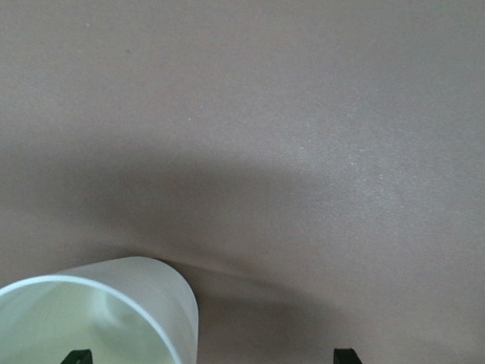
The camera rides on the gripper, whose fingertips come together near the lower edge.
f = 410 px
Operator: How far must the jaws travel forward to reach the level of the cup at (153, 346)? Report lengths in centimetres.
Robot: Estimated 3.1 cm.
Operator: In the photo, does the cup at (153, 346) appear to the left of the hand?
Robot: Yes
